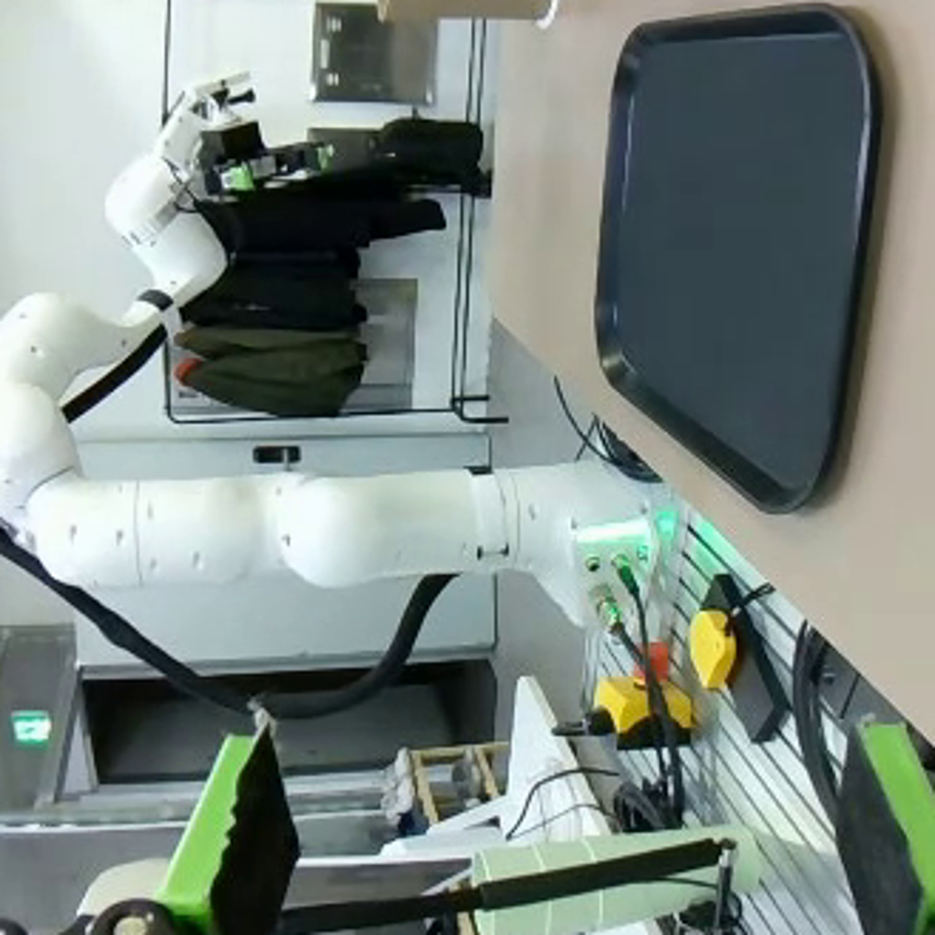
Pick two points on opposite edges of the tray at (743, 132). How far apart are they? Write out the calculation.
Actual size ~ 26.5 cm
Edges: (716, 468), (754, 12)
Apparent size = sqrt((754 - 716)**2 + (468 - 12)**2) = 458 px
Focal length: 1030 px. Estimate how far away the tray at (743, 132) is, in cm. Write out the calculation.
Distance = focal length * actual size / apparent size = 1030 * 26.5 / 458 = 59.6 cm
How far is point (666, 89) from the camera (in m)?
0.66
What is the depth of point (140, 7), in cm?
377.9
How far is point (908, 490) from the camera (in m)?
0.44
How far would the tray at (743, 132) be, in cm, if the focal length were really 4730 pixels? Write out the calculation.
Distance = focal length * actual size / apparent size = 4730 * 26.5 / 458 = 273.7 cm
